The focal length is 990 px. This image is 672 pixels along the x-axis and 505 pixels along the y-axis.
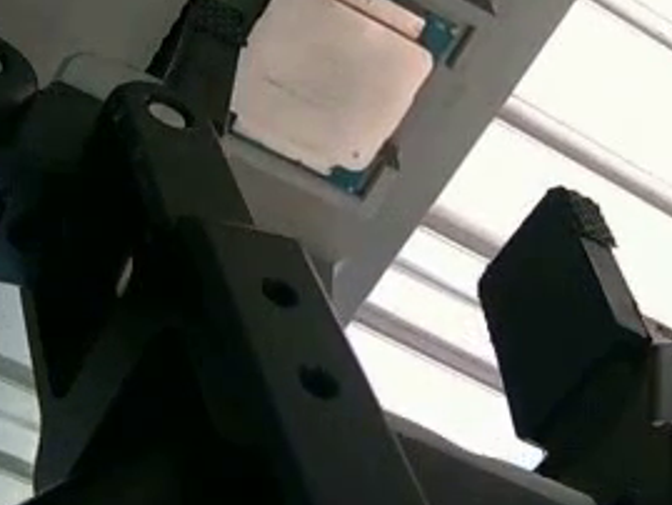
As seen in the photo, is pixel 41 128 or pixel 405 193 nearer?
pixel 41 128

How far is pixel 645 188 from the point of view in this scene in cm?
28.1

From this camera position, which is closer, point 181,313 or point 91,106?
point 181,313

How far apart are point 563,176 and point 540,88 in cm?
2.9

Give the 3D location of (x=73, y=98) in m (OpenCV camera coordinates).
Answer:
(-0.031, -0.018, 0.117)

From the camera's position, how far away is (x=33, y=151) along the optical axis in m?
0.105

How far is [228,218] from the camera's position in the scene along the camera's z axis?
10.1 centimetres

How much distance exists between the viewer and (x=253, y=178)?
0.892 feet

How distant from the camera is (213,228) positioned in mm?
93

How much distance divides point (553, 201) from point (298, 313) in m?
0.076

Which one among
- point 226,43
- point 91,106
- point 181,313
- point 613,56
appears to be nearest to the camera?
point 181,313

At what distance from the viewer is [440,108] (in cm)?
25.9

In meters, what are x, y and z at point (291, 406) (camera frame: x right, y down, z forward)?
(-0.003, 0.012, 0.077)

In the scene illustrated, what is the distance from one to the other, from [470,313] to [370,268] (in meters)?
0.038

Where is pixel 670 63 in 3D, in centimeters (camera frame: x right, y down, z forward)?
(8.8, -5.0, 26.0)

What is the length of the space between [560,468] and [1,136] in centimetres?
7.3

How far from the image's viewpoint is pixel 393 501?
7.4cm

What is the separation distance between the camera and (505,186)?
28.0 centimetres

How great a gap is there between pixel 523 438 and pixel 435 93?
140 millimetres

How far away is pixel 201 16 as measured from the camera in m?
0.142

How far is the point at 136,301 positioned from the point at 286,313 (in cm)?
2.0

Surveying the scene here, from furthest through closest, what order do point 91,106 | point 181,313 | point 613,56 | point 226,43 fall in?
1. point 613,56
2. point 226,43
3. point 91,106
4. point 181,313

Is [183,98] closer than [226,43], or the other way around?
[183,98]
